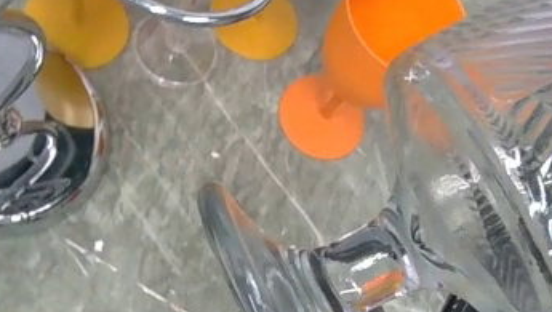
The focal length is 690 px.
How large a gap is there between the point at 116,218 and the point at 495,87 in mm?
434

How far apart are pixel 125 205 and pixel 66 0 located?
16.2cm

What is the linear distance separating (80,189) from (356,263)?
0.403 metres

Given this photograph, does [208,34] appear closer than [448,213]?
No

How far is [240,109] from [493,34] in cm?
45.6

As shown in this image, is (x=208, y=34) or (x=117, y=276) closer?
(x=117, y=276)

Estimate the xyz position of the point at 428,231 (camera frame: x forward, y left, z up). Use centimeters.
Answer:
(12.0, -2.7, -1.3)

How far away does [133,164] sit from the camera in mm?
529

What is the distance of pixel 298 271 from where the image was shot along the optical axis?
5.05 inches

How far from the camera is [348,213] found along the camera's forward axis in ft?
1.844

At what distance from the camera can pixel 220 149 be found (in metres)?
0.551

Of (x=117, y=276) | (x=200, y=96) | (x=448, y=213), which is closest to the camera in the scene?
(x=448, y=213)

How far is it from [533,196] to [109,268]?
43.5cm

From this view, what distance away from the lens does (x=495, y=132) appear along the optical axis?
0.105m

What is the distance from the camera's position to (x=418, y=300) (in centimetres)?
55.3

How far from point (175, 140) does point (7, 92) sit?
12.5cm

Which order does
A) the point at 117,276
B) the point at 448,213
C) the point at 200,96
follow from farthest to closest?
1. the point at 200,96
2. the point at 117,276
3. the point at 448,213

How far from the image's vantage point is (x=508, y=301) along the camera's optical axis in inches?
4.40

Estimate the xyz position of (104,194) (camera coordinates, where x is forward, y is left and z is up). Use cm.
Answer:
(51.6, 12.2, -2.9)

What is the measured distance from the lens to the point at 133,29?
1.855ft

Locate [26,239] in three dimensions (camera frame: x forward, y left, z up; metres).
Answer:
(0.491, 0.170, -0.058)

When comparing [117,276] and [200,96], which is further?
[200,96]

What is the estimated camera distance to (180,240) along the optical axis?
0.519 m
